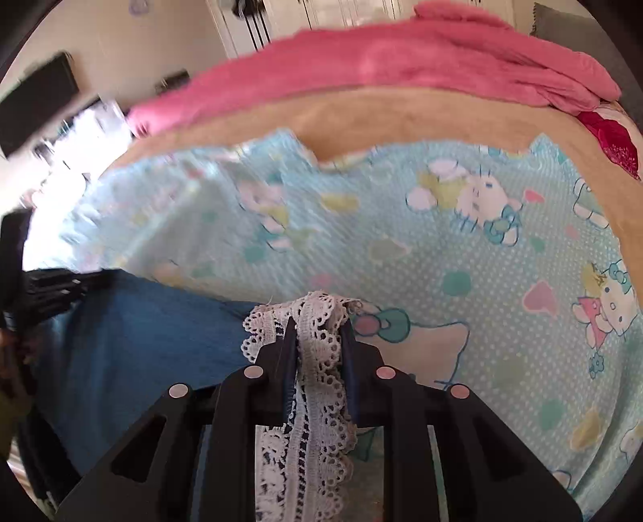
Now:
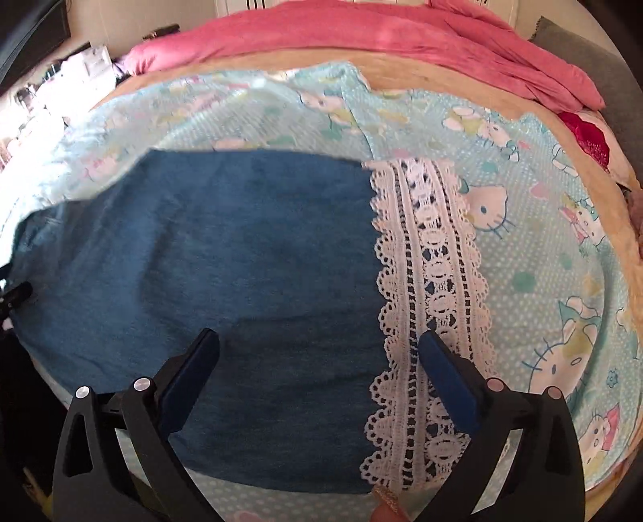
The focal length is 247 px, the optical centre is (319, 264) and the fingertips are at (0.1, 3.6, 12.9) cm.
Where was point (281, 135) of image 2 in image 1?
[204, 259]
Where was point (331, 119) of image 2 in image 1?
[262, 225]
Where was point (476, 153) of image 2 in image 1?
[444, 252]
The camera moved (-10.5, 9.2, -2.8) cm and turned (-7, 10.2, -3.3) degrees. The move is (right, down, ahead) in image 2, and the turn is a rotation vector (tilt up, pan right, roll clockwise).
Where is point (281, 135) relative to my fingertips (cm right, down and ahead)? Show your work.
Same point in image 1: (204, 259)
Lens distortion: significant, but it mostly cancels in the depth
Without the rotation = (204, 259) rotated by (7, -10.2, 3.3) degrees = (145, 217)
Parallax in x = 145 - 281 = -136 px
Pixels from centre = 145 - 319 = -174 px
Depth = (focal length * move right - pixels from centre * move ahead) / parallax = (247 * (-10.5) - (-174) * (-2.8)) / (-136) = (-2593.5 - 487.2) / (-136) = -3080.7 / (-136) = 22.7 cm
Right of the camera ~ -3.9 cm
Down from the camera ~ -13.3 cm
From the fingertips = (right, down, depth) - fingertips = (-3.9, -13.3, 22.7) - (0.1, 3.6, 12.9) = (-4.0, -16.9, 9.8) cm
Between the fingers? no
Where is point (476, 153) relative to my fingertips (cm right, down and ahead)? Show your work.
Same point in image 1: (444, 252)
Lens distortion: too large to triangulate
Depth ~ 20.4 cm
Right of the camera ~ 16.8 cm
Down from the camera ~ -11.8 cm
From the fingertips = (right, down, depth) - fingertips = (16.8, -11.8, 20.4) - (0.1, 3.6, 12.9) = (16.7, -15.4, 7.5) cm
Between the fingers? no
